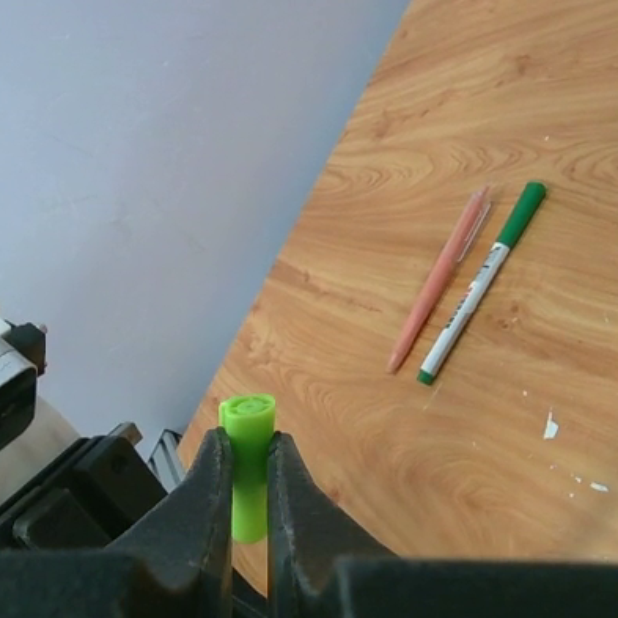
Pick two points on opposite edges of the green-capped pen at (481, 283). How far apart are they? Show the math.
Physical span ≈ 14.1 cm
Endpoints: (423, 383), (540, 183)
Span in pixels = √((540 − 423)² + (383 − 183)²) = 232 px
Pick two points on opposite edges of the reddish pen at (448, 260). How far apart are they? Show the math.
Physical span ≈ 14.2 cm
Endpoints: (388, 371), (488, 187)
Span in pixels = √((488 − 388)² + (371 − 187)²) = 209 px
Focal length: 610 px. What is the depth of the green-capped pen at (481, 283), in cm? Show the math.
Distance = focal length × physical span ÷ span in pixels = 610 × 14.1 ÷ 232 = 37.1 cm
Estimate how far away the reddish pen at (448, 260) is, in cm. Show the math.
Distance = focal length × physical span ÷ span in pixels = 610 × 14.2 ÷ 209 = 41.4 cm
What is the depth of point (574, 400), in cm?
29.8
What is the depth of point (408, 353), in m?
0.432
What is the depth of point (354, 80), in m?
0.758
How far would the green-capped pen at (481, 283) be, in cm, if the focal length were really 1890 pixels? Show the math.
Distance = focal length × physical span ÷ span in pixels = 1890 × 14.1 ÷ 232 = 114.9 cm
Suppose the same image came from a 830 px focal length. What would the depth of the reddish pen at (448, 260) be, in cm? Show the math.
Distance = focal length × physical span ÷ span in pixels = 830 × 14.2 ÷ 209 = 56.4 cm
